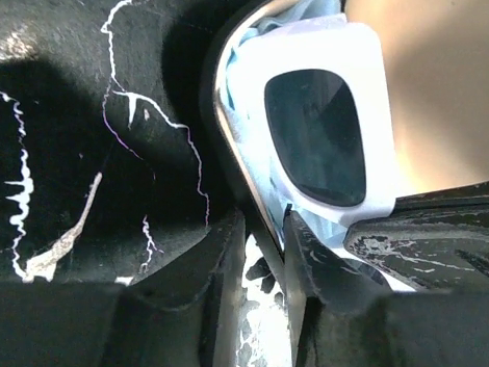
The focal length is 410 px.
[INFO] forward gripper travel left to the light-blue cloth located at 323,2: 0.04 metres
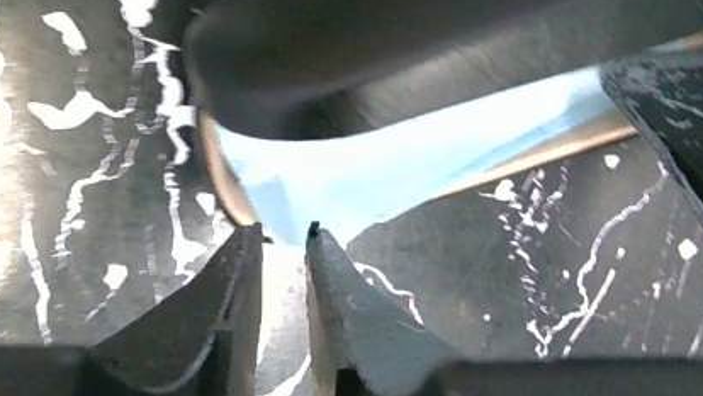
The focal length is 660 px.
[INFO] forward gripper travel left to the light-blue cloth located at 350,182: 0.02 metres
